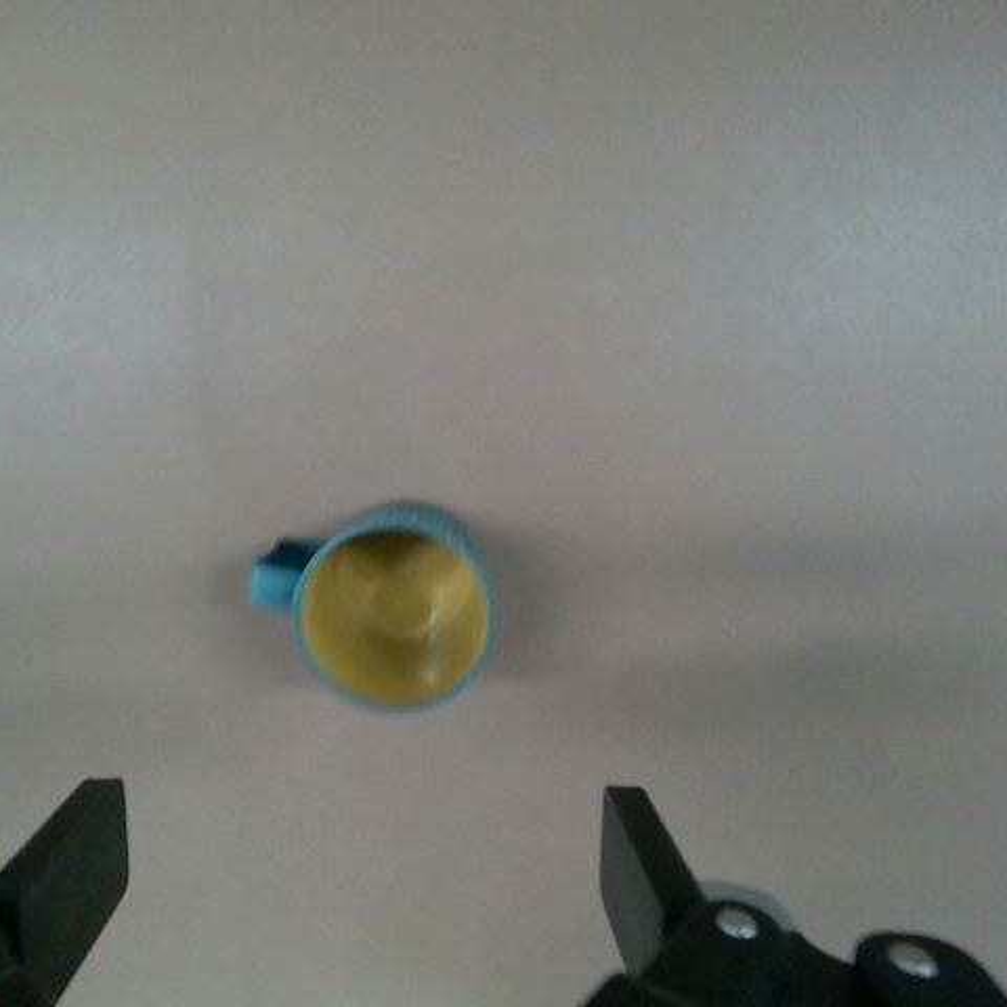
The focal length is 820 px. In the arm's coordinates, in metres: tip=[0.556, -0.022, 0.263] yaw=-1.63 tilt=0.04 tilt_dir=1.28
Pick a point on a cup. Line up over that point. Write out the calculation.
Cup: at (389, 598)
Where the gripper would land: (416, 567)
Offset right in the picture ~ -0.015 m
Offset up in the picture ~ -0.017 m
Picture right, in the arm's axes = (cos(yaw), sin(yaw)) = (cos(-1.63), sin(-1.63)) = (-0.059, -0.998)
Picture up, in the arm's axes = (-sin(yaw), cos(yaw)) = (0.998, -0.059)
Move = offset right * picture right + offset up * picture up = -0.015 * (-0.059, -0.998) + (-0.017) * (0.998, -0.059) = (-0.016, 0.016) m
Target = tip + move = (0.556, -0.022) + (-0.016, 0.016) = (0.540, -0.006) m
Distance to move = sqrt((-0.016)**2 + 0.016**2) = 0.023 m
Lined up before the move (within 0.02 m)? 0.023 >= 0.02, so no
